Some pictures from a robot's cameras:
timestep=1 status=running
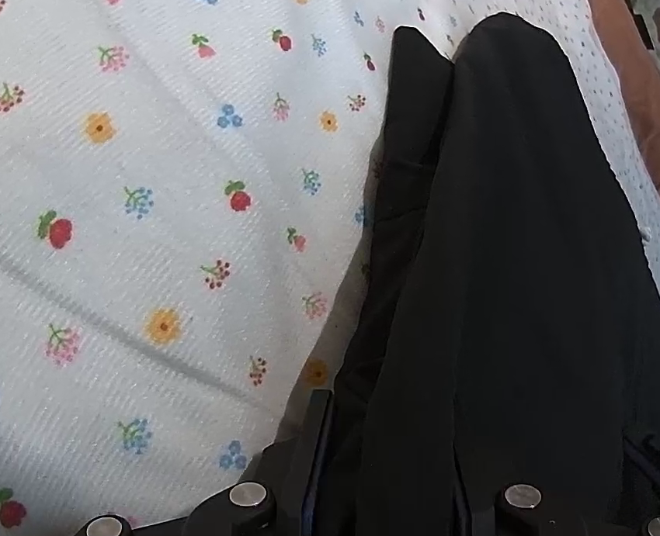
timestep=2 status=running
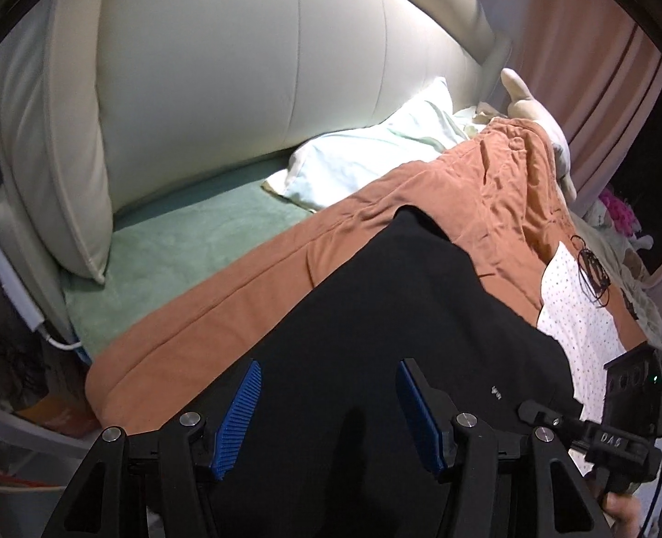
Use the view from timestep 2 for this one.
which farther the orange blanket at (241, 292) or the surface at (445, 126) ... The surface at (445, 126)
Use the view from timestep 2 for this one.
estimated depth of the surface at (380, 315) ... 18.7 cm
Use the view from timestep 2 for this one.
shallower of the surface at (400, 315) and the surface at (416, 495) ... The surface at (416, 495)
